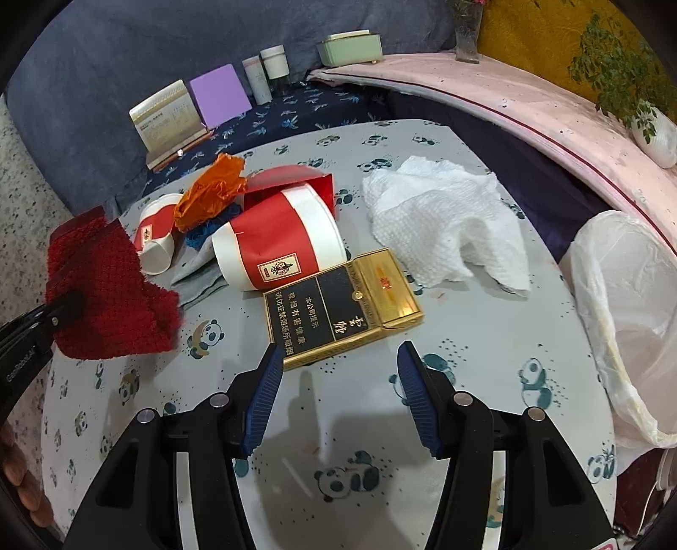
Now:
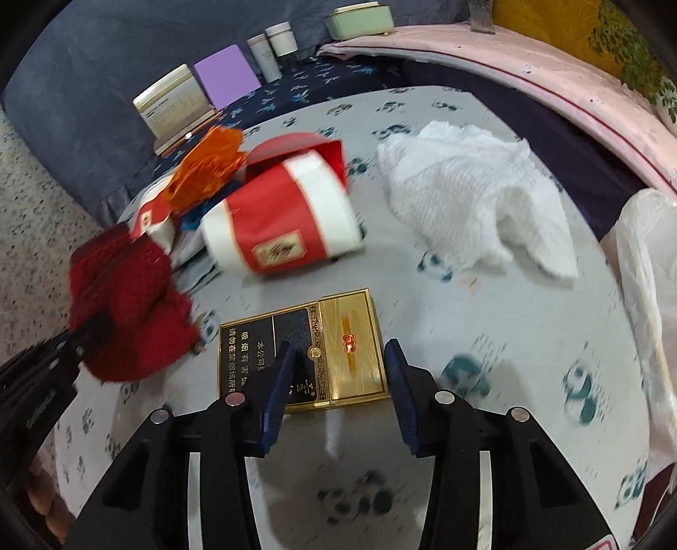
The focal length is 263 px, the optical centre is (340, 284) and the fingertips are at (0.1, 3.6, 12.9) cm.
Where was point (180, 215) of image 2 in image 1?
[183, 231]
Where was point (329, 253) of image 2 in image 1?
[321, 271]
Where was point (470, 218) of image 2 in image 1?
[438, 244]
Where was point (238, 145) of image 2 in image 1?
[239, 171]
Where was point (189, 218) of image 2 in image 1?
[190, 235]
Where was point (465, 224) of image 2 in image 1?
[434, 249]
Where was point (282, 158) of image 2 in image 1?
[281, 188]
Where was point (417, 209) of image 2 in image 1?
[396, 235]
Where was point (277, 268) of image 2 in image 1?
[276, 283]
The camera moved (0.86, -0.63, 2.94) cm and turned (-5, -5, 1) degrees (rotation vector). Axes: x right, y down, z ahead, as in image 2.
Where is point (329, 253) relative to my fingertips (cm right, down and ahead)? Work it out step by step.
Same point in image 1: (321, 271)
Lens distortion: small
Without the rotation = (321, 271) rotated by (5, 5, -1) degrees = (344, 248)
Parallax in x = 344 - 329 = 15 px
Pixels from centre = 344 - 340 = 4 px
Depth = (focal length * move right - pixels from centre * move ahead) / parallax = (263 * 0.86 - 4 * 2.94) / 15 = (226.18 - 11.76) / 15 = 214.42 / 15 = 14.3 cm
Right of the camera = (x - centre x) * depth / focal length = (329 - 340) * 14.3 / 263 = -0.6 cm
Down from the camera = (y - centre y) * depth / focal length = (253 - 284) * 14.3 / 263 = -1.7 cm
Offset = (right, down, depth) - fingertips = (-0.6, -1.7, 14.3) - (0.1, 3.6, 12.9) = (-0.7, -5.3, 1.4) cm
Would closing now pinch that exact spot? no
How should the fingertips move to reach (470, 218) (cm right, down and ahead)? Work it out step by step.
Same point in image 1: (438, 244)
Lens distortion: too large to triangulate
Depth ~ 11.0 cm
Right of the camera ~ 6.1 cm
Down from the camera ~ -3.1 cm
Offset = (right, down, depth) - fingertips = (6.1, -3.1, 11.0) - (0.1, 3.6, 12.9) = (6.0, -6.7, -1.9) cm
Would closing now pinch that exact spot? no
